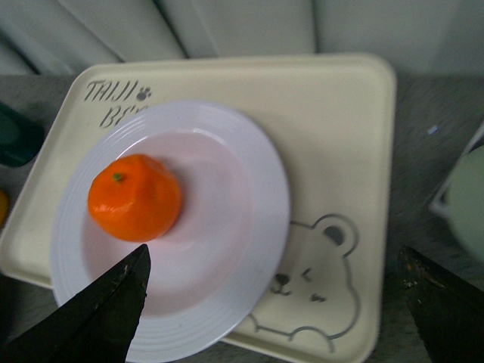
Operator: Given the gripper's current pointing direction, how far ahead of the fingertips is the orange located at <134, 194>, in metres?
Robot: The orange located at <134, 194> is 0.123 metres ahead.
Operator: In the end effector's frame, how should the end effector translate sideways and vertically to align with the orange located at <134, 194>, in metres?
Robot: Go 0.092 metres left and 0.054 metres down.
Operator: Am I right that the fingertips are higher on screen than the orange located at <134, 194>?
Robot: No.
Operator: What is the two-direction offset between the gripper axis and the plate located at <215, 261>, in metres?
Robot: You'd move 0.031 metres left and 0.117 metres down.
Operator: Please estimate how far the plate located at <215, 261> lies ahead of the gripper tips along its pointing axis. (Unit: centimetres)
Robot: That'd be 11.6 centimetres.
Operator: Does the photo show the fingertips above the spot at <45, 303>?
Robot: Yes.
